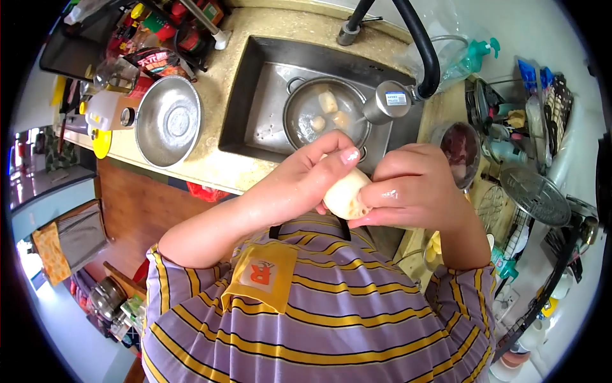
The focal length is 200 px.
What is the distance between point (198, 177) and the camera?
20.38 inches

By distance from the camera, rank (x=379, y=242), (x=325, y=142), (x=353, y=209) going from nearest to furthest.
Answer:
(x=353, y=209)
(x=325, y=142)
(x=379, y=242)

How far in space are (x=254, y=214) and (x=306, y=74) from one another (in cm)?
66.4

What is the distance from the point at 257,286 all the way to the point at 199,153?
0.457m

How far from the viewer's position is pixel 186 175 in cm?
51.2

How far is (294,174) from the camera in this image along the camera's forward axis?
0.607 ft

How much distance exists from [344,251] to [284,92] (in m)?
0.611

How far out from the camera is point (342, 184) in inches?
6.39

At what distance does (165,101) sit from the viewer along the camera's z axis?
425mm

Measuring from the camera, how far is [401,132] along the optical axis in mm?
657

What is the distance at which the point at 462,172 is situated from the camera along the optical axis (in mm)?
486

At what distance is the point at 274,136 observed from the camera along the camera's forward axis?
2.402 feet

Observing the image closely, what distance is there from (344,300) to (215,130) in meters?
0.509

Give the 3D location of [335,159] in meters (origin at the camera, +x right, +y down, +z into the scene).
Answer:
(0.019, -0.019, 0.156)

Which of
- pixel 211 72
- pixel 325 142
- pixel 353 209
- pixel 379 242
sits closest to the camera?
pixel 353 209

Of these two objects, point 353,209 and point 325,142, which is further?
point 325,142

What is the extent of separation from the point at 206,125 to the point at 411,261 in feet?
2.632

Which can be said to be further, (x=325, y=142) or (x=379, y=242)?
(x=379, y=242)

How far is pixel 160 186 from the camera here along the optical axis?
4.922ft

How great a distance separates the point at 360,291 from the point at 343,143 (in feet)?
0.607

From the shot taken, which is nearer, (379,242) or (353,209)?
(353,209)

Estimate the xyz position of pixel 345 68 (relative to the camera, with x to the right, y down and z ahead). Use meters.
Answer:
(0.116, -0.388, 0.583)

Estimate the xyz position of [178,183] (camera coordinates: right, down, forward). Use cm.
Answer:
(-133.1, 1.2, 163.5)
